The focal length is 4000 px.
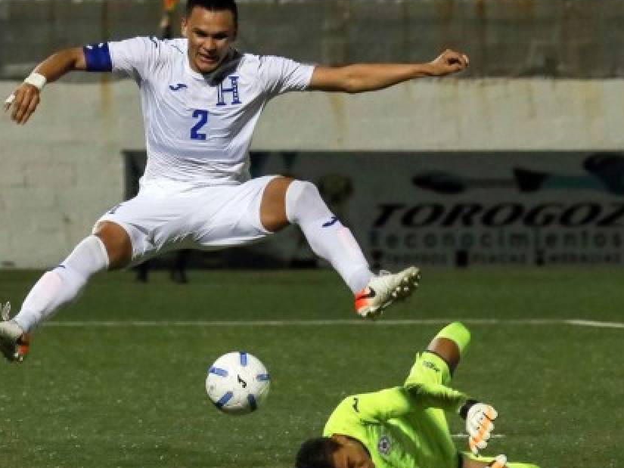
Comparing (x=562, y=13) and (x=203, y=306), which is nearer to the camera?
(x=203, y=306)

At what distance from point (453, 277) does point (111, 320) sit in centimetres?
1304

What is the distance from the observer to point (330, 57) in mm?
55284

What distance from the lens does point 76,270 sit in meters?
19.1

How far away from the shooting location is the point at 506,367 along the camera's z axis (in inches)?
1203

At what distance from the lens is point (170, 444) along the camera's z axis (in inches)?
870

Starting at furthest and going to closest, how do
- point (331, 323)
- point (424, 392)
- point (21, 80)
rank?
point (21, 80) > point (331, 323) > point (424, 392)

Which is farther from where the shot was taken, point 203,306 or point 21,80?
point 21,80

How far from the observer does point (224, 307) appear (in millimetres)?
43090

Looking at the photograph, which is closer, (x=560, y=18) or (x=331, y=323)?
(x=331, y=323)

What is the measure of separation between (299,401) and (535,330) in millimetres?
11063

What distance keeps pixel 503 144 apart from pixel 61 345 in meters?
21.7

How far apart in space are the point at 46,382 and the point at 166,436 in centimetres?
597

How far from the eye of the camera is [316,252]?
19.7 metres

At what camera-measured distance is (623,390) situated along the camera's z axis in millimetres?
27353

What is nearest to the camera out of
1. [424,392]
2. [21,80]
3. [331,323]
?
[424,392]

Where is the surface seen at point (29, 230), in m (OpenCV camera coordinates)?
(-3.82, -0.05, 54.23)

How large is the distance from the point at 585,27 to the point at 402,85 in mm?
2683

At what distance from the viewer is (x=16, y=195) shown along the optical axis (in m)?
54.2

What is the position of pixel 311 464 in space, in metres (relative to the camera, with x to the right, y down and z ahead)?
(0.00, 0.97, 16.77)

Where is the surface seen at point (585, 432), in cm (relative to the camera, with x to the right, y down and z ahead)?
(156, 114, 2294)

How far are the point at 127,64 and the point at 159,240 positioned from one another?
35.5 inches

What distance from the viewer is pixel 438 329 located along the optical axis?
37.8m
